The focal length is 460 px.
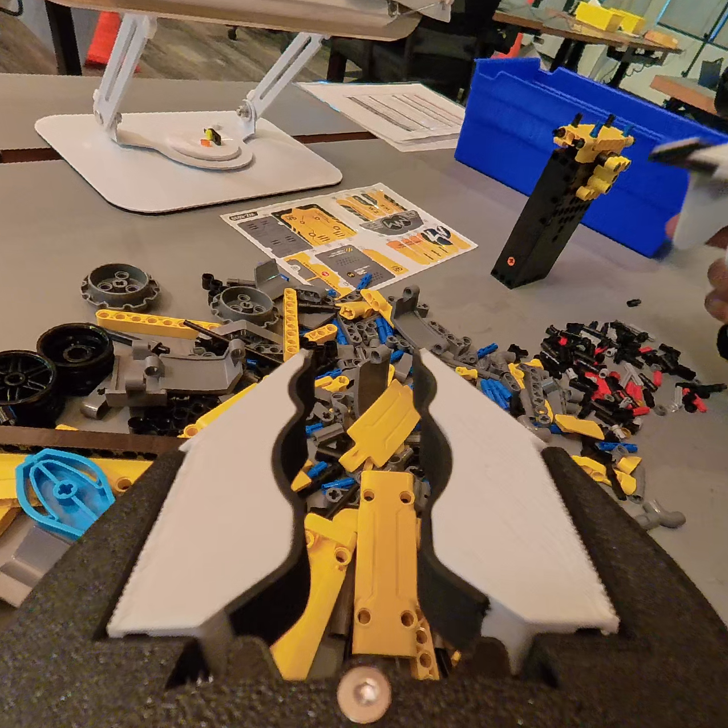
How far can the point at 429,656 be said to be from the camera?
16.2 centimetres

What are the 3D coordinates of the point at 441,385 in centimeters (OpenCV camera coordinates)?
(2.0, 0.6, 11.6)

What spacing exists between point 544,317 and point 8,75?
1.763ft

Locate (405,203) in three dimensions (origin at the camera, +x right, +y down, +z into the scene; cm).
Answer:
(4.2, -15.6, 47.4)

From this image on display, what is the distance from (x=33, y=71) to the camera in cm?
228.2

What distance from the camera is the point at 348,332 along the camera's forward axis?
290 mm

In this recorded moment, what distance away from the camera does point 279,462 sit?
90 mm

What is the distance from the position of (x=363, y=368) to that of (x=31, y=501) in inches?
5.58

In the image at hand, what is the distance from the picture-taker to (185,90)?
21.46 inches

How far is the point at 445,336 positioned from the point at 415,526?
0.156 m

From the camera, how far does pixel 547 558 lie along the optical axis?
0.227 ft

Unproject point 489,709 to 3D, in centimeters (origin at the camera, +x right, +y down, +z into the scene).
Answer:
(1.4, 3.8, 4.7)

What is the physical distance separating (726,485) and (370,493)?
24.0 centimetres

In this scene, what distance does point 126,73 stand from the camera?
33.8 centimetres

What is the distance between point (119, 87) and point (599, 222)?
0.485m

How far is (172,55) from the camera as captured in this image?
300.6 cm

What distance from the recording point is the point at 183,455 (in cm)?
9.1
